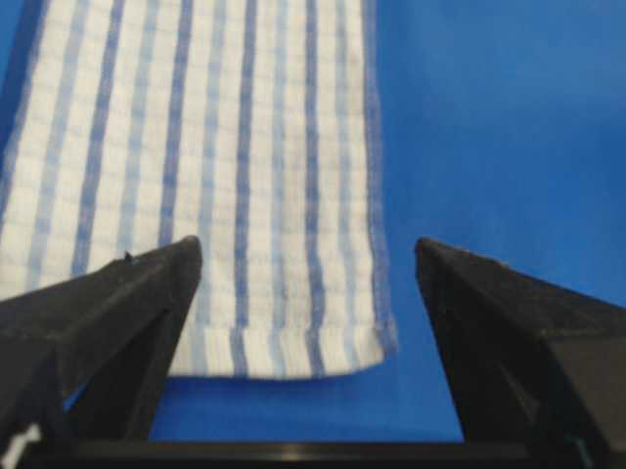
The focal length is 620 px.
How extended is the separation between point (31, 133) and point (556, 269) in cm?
21.9

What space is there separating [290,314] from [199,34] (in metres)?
0.123

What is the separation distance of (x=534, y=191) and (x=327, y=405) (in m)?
0.139

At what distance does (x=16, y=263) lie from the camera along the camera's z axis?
200mm

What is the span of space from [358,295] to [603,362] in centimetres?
14.8

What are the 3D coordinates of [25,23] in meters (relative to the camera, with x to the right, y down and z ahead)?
(-0.106, -0.080, 0.238)

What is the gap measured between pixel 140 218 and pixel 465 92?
0.162 m

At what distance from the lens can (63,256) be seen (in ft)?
0.677

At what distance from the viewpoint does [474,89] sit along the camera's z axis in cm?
29.3

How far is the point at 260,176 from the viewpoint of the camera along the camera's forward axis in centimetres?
24.5

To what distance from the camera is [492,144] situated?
0.934 ft

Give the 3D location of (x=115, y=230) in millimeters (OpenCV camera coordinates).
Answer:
(-65, 0, 217)

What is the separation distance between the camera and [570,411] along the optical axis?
0.088 metres

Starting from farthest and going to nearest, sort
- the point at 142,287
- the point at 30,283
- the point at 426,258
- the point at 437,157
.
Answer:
the point at 437,157, the point at 30,283, the point at 426,258, the point at 142,287

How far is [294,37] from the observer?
10.73 inches

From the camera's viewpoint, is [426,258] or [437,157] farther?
[437,157]

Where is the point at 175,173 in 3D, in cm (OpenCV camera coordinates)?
(-4.7, -2.2, 23.4)

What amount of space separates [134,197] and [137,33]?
0.073m

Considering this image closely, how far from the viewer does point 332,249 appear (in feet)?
0.793

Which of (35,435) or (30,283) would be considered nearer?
(35,435)

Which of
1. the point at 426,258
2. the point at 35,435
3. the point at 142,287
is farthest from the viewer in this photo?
the point at 426,258

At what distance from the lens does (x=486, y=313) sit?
116 millimetres

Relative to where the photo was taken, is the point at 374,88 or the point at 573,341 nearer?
the point at 573,341
